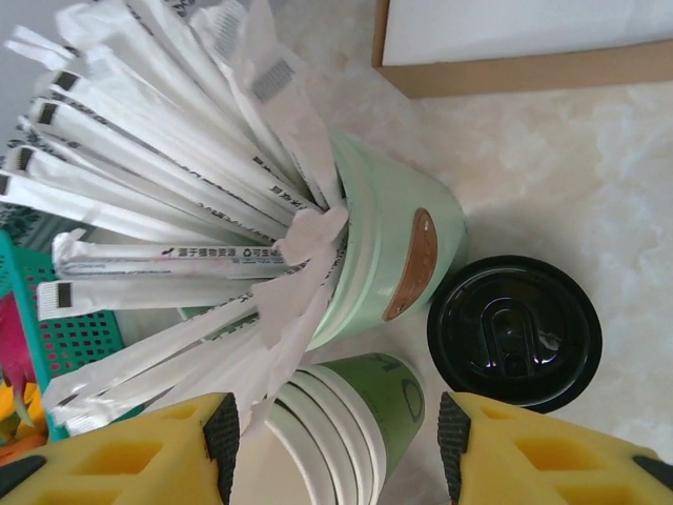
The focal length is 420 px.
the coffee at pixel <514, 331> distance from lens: 24.1 cm.
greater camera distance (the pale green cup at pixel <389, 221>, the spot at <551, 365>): The spot at <551, 365>.
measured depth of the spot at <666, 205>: 22.0 cm.
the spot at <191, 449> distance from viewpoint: 6.9 cm.
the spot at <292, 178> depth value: 18.6 cm.
